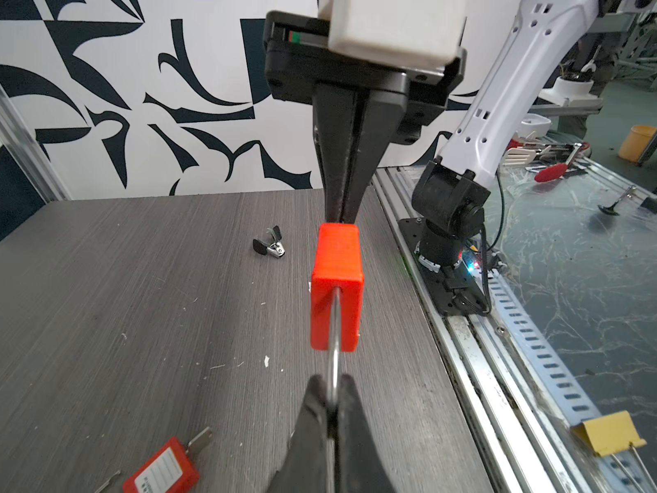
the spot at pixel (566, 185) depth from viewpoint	61.0 centimeters.
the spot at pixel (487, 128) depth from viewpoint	31.8 centimeters.
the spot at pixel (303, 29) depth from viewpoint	12.5 centimeters.
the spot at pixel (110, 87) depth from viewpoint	52.4 centimeters.
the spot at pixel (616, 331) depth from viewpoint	35.5 centimeters.
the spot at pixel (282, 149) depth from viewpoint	63.1 centimeters.
